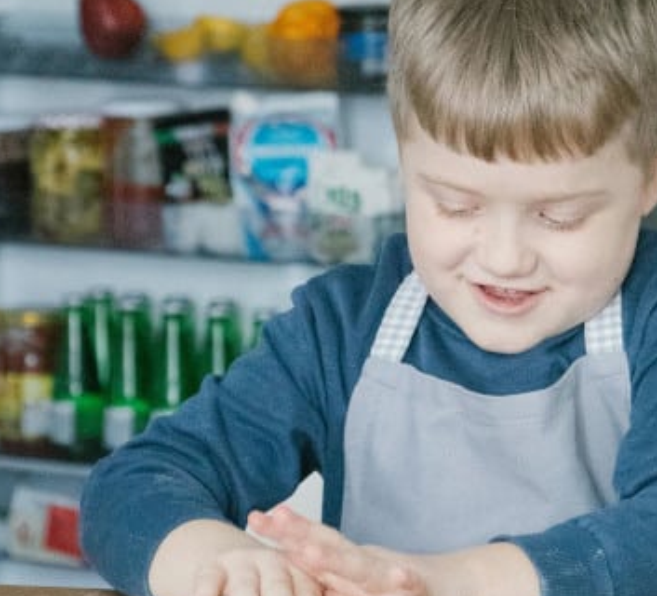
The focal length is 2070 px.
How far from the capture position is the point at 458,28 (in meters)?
1.33

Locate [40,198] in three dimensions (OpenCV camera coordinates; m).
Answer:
(-0.46, -0.16, 3.33)

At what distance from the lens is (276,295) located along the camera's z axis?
10.9ft

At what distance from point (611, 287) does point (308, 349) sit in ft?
0.79

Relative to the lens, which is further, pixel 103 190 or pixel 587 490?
pixel 103 190

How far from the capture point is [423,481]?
4.78 ft

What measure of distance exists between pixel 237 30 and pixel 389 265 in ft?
5.42

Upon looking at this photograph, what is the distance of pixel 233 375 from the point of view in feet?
4.94

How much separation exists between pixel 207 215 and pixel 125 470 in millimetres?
1812

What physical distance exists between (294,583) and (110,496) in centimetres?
22

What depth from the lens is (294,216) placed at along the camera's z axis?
10.2 ft

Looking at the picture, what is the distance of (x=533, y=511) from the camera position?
56.3 inches

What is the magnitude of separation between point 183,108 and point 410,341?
1790 mm

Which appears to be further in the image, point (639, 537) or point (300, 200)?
point (300, 200)

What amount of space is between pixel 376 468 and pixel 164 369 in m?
1.78

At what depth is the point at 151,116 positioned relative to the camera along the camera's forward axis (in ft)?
10.6

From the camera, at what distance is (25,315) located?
3330 mm

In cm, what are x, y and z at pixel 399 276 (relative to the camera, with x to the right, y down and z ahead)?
(5, -2, 154)

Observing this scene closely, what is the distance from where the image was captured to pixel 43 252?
3489 millimetres

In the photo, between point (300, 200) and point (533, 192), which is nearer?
point (533, 192)

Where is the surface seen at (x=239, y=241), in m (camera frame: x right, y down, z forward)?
(-0.14, -0.09, 3.17)
